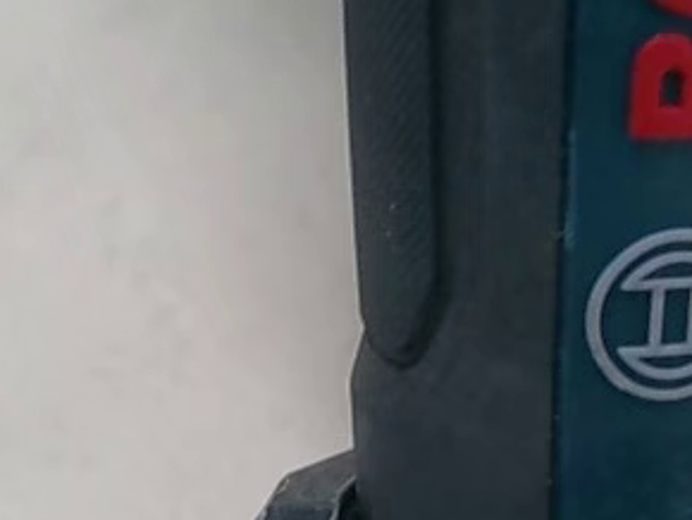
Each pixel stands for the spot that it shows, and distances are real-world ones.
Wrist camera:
Estimate the distance that separates pixel (404,452) and pixel (445,182). Reply in plain English.
Best guess: 21 mm.
Estimate the distance that separates pixel (189,208) and pixel (402,406). Reply in plain English.
Around 39 mm, point to point.
distance from camera to pixel (445,182)? Reply in plain English.
It's about 62 mm away.
